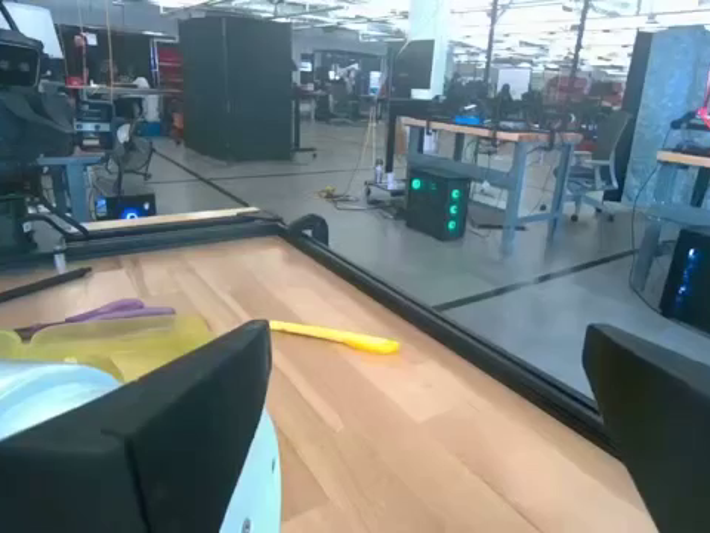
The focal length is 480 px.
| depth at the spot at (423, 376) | 17 in |
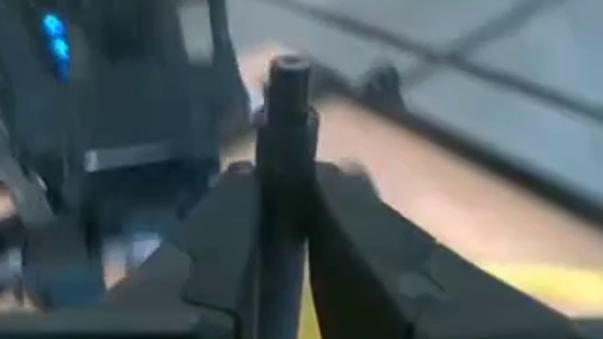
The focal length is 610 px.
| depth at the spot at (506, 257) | 23 in |
